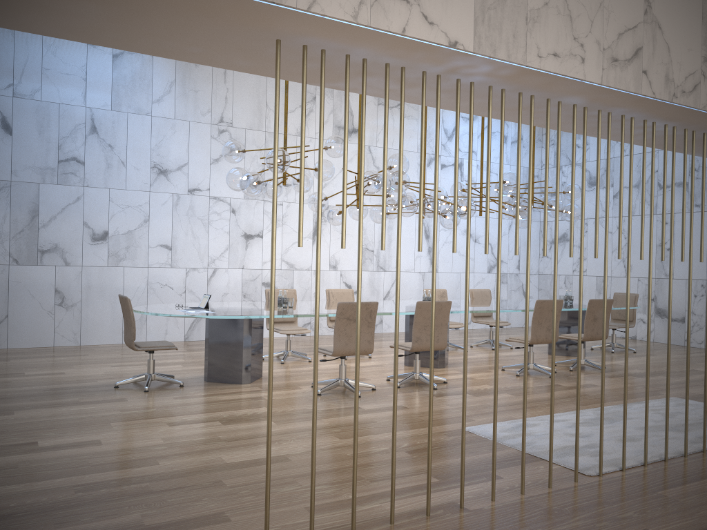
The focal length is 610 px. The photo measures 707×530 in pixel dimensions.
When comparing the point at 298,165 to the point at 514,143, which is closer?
the point at 298,165

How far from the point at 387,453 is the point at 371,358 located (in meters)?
4.51

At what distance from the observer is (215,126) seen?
1063 cm

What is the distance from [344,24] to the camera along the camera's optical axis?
284cm

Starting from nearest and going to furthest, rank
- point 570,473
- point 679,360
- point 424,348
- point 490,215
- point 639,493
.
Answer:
point 639,493
point 570,473
point 424,348
point 679,360
point 490,215

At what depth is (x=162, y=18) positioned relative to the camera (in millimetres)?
2817

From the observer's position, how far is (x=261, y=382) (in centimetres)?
703

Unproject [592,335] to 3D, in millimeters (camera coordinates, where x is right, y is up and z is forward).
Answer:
(3257, -954, 8336)

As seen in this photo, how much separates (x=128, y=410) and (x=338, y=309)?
221 cm

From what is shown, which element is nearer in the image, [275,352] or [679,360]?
[275,352]

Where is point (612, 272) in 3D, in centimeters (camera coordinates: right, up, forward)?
(543, -15, 1282)

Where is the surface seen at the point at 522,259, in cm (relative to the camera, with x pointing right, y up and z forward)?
(395, 14, 1431)

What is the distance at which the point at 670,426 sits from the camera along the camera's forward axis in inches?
213

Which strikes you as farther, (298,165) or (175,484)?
(298,165)

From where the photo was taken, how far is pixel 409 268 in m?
12.7

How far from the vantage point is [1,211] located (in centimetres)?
905

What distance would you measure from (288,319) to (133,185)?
3.51 metres

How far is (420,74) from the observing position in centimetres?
356

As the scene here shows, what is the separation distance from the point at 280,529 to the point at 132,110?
8445mm

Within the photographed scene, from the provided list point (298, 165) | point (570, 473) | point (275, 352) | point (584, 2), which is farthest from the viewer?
point (298, 165)

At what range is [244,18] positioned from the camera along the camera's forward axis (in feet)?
9.17

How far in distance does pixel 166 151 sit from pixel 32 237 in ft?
8.15

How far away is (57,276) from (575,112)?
821cm
